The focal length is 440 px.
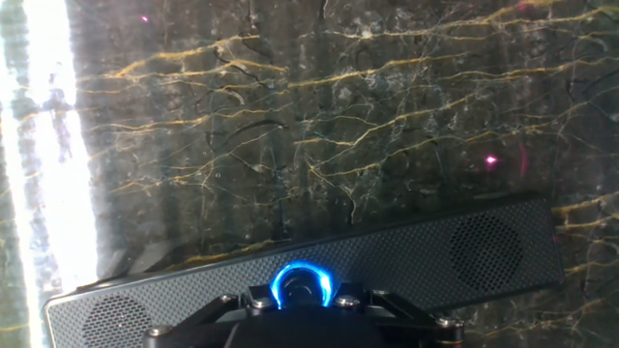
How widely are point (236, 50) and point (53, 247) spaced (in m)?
0.193

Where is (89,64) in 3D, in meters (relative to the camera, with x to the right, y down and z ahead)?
(-0.153, -0.073, 0.302)

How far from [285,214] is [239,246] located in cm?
4.1

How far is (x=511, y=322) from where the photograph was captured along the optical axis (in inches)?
12.74

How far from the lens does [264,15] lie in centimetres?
29.9

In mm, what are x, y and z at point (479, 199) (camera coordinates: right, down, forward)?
(119, 21, 314)

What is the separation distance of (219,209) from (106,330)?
10.2 cm

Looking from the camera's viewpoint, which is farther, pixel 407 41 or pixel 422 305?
pixel 407 41

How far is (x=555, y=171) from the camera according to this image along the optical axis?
0.312m

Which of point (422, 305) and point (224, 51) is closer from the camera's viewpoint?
point (422, 305)

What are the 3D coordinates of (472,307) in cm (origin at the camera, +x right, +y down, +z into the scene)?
(11.7, 10.1, 32.2)

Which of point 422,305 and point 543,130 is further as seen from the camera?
point 543,130

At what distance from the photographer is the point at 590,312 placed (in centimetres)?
32.3

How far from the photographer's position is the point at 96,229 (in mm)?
315

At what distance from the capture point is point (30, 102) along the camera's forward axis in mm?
305

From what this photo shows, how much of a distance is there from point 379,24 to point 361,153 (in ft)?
0.292

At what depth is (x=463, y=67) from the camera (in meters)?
0.303

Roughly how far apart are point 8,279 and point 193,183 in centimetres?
15.4

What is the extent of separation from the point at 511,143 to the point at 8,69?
35.4 cm

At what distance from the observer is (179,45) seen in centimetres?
30.1

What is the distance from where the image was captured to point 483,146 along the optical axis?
0.309 m
